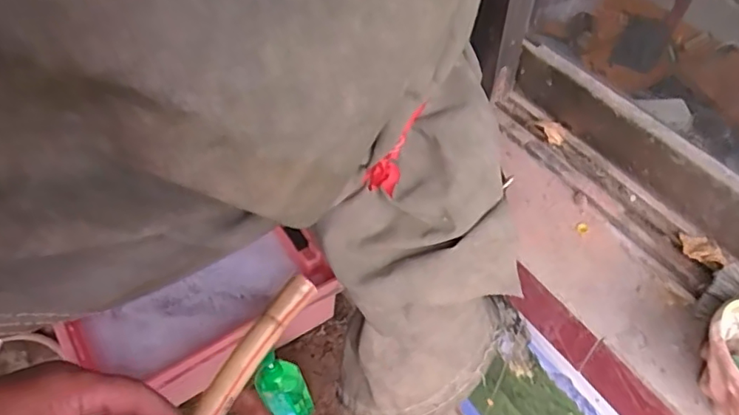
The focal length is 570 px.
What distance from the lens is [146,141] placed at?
23.8 centimetres

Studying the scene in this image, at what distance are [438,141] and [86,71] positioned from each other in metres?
0.35

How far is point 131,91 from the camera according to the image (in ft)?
0.70

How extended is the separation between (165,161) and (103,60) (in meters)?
0.06

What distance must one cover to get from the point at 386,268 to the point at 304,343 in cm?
92.3

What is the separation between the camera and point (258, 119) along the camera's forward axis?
25.7 centimetres

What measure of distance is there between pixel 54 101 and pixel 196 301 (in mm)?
1174

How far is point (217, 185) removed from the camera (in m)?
0.28

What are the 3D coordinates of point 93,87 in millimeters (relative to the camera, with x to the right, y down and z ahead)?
(-97, -42, 207)

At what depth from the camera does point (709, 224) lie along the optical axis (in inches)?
20.57

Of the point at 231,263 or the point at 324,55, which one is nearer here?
the point at 324,55

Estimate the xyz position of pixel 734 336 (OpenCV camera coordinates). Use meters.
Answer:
(0.304, 0.107, 0.464)

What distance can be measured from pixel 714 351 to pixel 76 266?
0.44m

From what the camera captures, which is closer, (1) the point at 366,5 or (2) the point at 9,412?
(1) the point at 366,5

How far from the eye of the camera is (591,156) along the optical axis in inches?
23.84

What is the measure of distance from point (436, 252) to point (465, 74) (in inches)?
7.00

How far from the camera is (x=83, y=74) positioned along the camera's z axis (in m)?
0.20

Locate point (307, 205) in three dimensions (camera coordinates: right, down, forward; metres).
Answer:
(-0.038, -0.001, 0.355)

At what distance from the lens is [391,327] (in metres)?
0.57

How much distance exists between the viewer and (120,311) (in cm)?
126.9

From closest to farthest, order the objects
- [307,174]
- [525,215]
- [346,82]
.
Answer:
[346,82]
[307,174]
[525,215]

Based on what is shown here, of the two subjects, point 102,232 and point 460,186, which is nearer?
point 102,232

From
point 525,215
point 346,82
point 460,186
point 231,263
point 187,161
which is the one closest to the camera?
point 187,161
